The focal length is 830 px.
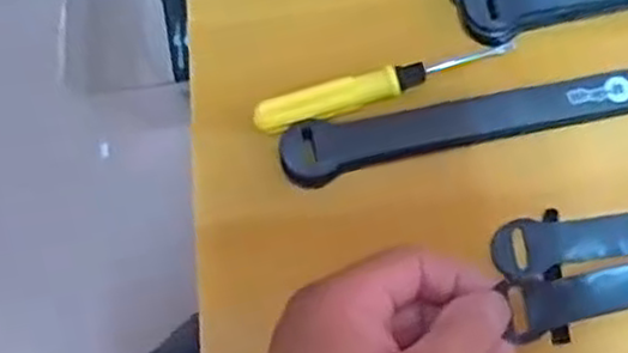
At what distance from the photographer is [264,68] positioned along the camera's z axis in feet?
1.397

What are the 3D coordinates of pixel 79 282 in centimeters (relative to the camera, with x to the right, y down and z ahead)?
(-31.7, 15.0, 126.1)

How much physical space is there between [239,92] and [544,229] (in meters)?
0.162

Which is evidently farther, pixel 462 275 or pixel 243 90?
pixel 243 90

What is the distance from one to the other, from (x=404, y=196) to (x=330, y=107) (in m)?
0.068

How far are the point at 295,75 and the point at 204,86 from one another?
0.044m

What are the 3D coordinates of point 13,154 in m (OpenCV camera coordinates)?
(-0.391, -0.029, 1.232)

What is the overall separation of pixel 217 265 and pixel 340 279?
0.092m

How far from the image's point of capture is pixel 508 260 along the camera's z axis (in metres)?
0.368

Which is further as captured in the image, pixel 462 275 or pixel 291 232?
pixel 291 232

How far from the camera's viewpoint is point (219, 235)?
39.8 centimetres

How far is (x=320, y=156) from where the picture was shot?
391 millimetres

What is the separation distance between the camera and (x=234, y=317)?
0.393m

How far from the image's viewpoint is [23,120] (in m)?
1.233

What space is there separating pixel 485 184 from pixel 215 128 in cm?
13.7

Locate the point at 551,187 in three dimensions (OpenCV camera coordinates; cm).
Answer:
(12.2, 0.6, 41.6)

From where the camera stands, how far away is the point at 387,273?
323 mm

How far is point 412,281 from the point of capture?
1.070 feet

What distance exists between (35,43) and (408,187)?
0.922m

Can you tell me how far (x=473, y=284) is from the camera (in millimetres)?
335
